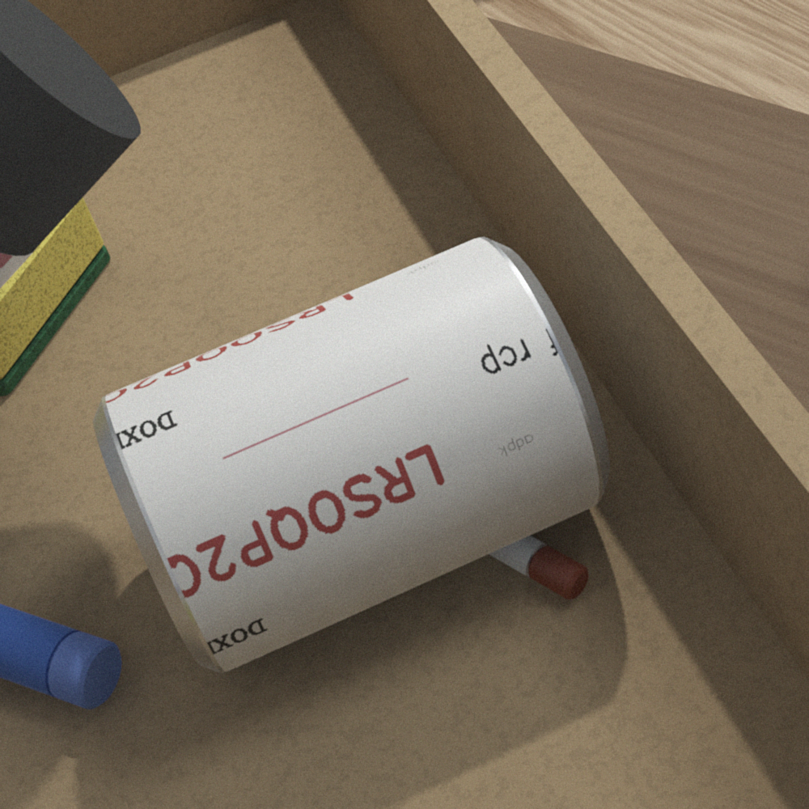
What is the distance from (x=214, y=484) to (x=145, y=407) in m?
0.03

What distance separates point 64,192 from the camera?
14.09 inches

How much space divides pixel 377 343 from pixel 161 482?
59 millimetres

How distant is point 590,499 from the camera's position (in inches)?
14.52

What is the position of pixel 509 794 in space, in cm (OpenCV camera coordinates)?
(2.4, 9.1, 35.2)

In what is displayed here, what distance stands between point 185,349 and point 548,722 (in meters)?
0.17

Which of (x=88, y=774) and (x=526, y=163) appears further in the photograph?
(x=526, y=163)

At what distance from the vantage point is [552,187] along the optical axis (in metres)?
0.39

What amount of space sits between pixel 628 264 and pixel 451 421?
2.26 inches

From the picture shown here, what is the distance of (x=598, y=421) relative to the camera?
1.163 feet

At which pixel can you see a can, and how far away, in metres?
(353, 451), 0.341 metres

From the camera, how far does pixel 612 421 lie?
0.42 m

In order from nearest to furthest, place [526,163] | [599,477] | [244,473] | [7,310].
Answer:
[244,473] < [599,477] < [526,163] < [7,310]

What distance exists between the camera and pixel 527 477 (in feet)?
1.16

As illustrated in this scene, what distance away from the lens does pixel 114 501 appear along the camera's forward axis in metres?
0.43

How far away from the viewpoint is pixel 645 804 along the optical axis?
0.34m

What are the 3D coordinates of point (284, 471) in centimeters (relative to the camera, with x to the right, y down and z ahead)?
(-2.7, 1.5, 33.9)

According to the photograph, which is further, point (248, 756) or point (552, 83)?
point (552, 83)
